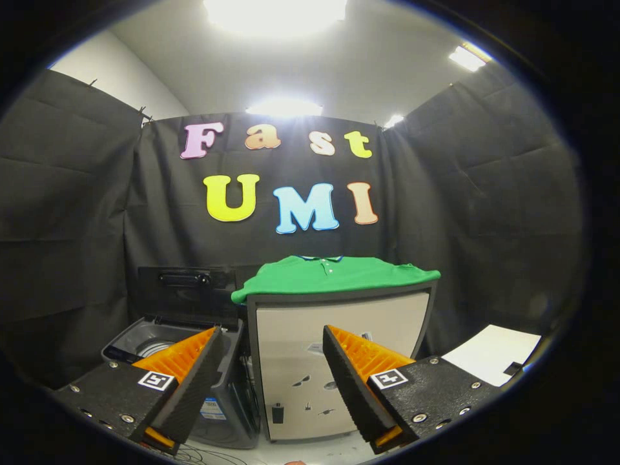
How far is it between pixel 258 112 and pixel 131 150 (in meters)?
0.938

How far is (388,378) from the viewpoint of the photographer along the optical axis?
0.066 m

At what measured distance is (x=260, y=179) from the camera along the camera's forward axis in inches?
46.62

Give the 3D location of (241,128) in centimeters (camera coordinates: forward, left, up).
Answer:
(120.5, 42.8, 80.6)

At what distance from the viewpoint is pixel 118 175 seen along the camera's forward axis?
76.9 centimetres

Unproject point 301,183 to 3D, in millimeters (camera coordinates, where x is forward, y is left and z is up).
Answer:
(1219, 41, 330)

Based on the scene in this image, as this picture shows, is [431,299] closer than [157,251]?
Yes

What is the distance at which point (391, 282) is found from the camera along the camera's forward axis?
372mm

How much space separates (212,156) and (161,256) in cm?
73.6

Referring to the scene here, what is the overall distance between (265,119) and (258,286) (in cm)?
138.9

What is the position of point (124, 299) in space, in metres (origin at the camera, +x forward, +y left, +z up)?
(0.712, 0.922, -0.388)

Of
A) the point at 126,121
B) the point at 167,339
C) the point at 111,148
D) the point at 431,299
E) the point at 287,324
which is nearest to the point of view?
the point at 287,324

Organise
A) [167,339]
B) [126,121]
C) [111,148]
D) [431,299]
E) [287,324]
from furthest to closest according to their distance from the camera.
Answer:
1. [126,121]
2. [111,148]
3. [167,339]
4. [431,299]
5. [287,324]

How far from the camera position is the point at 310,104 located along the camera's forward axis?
237.4cm

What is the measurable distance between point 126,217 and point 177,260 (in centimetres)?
40.5

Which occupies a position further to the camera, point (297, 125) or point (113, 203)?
point (297, 125)

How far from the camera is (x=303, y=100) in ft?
7.452

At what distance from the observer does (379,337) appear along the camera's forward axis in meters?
0.380

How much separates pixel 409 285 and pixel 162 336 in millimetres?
728

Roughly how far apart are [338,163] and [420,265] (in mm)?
869

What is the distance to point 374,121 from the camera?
4.976 ft

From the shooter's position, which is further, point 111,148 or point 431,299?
point 111,148

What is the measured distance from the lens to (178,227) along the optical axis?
3.186 feet
